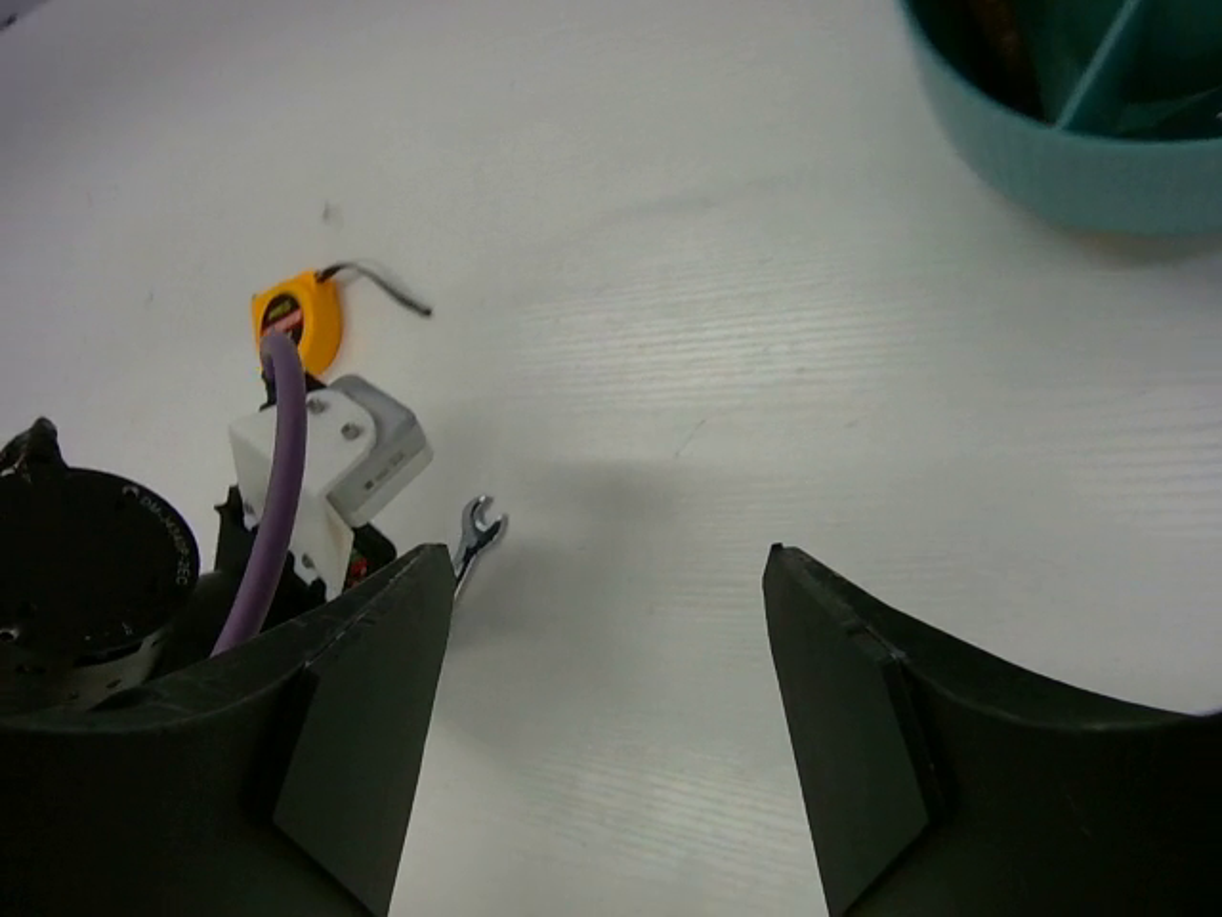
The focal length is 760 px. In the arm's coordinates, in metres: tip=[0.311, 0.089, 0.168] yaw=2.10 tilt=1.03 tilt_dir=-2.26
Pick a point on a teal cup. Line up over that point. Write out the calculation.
Teal cup: pixel (1114, 148)
Going straight down, the gripper lands at: (821, 538)
Gap right in the image: about 0.094 m
Gap up in the image: about 0.093 m
Image right, in the arm's axes = (cos(yaw), sin(yaw)) = (cos(2.10), sin(2.10)) = (-0.505, 0.863)
Image up, in the arm's axes = (-sin(yaw), cos(yaw)) = (-0.863, -0.505)
Move = gap right * image right + gap up * image up = 0.094 * (-0.505, 0.863) + 0.093 * (-0.863, -0.505) = (-0.128, 0.034) m
Target = tip + move = (0.311, 0.089) + (-0.128, 0.034) = (0.183, 0.123) m
Length of the move = sqrt((-0.128)^2 + 0.034^2) = 0.132 m
Lined up already (within 0.02 m)? 0.132 >= 0.02, so no
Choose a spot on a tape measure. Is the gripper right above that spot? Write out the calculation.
Tape measure: pixel (302, 306)
Going straight down, the gripper lands at: (821, 538)
Gap right in the image: about -0.283 m
Gap up in the image: about 0.128 m
Image right, in the arm's axes = (cos(yaw), sin(yaw)) = (cos(2.10), sin(2.10)) = (-0.505, 0.863)
Image up, in the arm's axes = (-sin(yaw), cos(yaw)) = (-0.863, -0.505)
Move = gap right * image right + gap up * image up = -0.283 * (-0.505, 0.863) + 0.128 * (-0.863, -0.505) = (0.032, -0.309) m
Target = tip + move = (0.311, 0.089) + (0.032, -0.309) = (0.343, -0.220) m
Length of the move = sqrt(0.032^2 + (-0.309)^2) = 0.311 m
Lined up (within 0.02 m)? 0.311 >= 0.02, so no
